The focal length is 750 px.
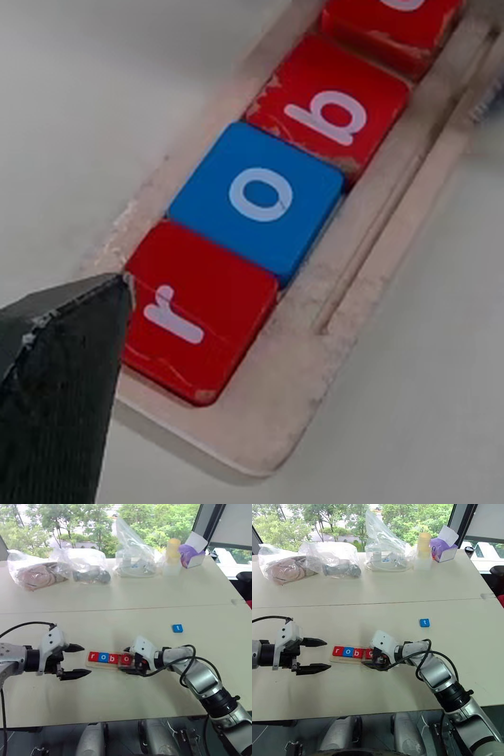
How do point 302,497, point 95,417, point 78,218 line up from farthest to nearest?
1. point 78,218
2. point 302,497
3. point 95,417

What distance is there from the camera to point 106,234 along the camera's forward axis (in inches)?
6.83

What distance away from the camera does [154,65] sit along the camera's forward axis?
0.196 metres

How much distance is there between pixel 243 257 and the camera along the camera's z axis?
16.3 cm

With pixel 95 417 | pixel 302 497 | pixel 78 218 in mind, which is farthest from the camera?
pixel 78 218

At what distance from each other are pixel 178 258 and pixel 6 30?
8.4 cm

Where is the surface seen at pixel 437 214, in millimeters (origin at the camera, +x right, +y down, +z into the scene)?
(45, -9, 180)

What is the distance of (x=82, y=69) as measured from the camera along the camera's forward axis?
194 millimetres

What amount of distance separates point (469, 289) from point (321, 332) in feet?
0.123

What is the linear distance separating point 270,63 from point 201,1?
0.030 meters

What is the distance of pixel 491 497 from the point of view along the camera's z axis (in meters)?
0.150

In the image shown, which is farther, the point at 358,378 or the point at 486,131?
the point at 486,131

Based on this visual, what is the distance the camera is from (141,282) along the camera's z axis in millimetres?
160

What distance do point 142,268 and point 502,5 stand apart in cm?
12.8

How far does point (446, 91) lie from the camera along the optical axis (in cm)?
19.2

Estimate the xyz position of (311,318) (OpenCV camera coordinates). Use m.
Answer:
(0.013, 0.015, 0.164)

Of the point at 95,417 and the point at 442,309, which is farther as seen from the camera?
the point at 442,309

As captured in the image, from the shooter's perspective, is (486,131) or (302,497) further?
(486,131)

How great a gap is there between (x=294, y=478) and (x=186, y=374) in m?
0.031

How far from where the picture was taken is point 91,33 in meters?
0.199

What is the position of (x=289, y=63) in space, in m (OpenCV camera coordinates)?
(0.009, -0.047, 0.186)

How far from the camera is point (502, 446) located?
15.5cm

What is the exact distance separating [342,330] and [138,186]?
0.059 m
